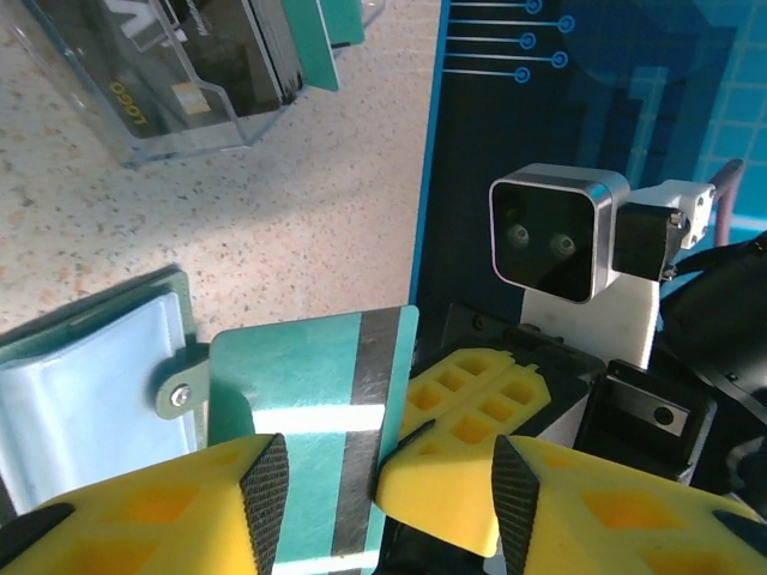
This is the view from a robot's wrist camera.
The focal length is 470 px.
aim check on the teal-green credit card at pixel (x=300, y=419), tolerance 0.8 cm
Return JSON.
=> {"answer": false}
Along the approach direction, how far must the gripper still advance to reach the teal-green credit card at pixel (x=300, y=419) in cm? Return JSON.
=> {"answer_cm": 1.2}
